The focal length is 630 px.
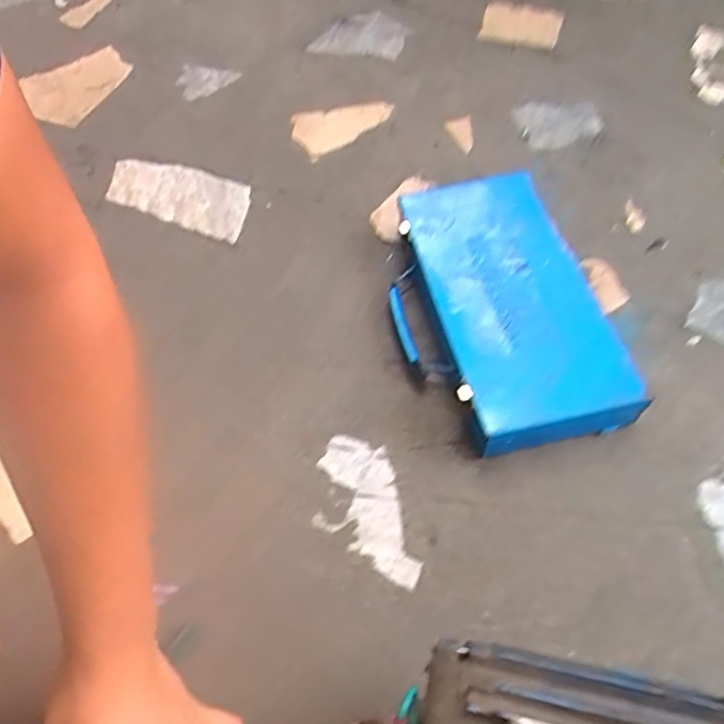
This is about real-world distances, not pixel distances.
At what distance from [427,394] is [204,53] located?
672mm

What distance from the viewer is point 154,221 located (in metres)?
0.749

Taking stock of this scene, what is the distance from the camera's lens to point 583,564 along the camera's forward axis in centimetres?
51.3

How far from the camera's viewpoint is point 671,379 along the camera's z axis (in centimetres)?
60.7

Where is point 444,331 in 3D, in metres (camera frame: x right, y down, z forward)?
(0.079, -0.029, 0.603)

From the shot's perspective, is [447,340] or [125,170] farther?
[125,170]

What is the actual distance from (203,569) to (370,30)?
33.12 inches

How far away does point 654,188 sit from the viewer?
0.742m

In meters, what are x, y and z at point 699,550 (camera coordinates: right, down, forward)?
(0.277, 0.155, 0.520)

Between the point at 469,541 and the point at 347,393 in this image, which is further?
the point at 347,393

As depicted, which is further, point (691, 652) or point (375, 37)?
point (375, 37)

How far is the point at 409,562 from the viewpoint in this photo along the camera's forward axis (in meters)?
0.528

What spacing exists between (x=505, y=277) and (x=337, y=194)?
24.0cm

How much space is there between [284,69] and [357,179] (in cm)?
28.0

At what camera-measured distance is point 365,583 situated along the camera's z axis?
52.1 cm

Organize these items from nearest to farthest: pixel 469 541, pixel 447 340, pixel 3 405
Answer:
1. pixel 3 405
2. pixel 469 541
3. pixel 447 340

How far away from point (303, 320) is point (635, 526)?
376mm

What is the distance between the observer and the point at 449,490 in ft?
1.837

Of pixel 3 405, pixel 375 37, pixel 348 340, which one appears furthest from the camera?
pixel 375 37

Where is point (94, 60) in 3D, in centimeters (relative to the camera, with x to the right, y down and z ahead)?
(-39.6, -44.6, 93.9)

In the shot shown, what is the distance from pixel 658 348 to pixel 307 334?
1.164 ft

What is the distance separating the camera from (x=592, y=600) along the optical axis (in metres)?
0.498

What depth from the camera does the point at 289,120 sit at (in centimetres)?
85.7
